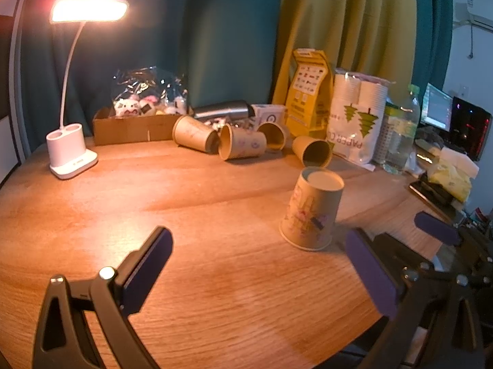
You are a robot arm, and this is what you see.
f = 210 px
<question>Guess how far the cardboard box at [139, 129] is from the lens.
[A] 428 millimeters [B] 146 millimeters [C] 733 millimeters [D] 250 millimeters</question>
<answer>A</answer>
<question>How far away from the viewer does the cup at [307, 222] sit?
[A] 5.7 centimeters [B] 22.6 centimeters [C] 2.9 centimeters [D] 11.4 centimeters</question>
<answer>B</answer>
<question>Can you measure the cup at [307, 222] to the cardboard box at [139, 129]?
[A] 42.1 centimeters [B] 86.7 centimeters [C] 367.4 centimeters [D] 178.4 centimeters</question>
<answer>A</answer>
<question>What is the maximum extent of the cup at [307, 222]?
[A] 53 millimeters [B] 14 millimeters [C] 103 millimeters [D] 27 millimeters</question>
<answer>C</answer>
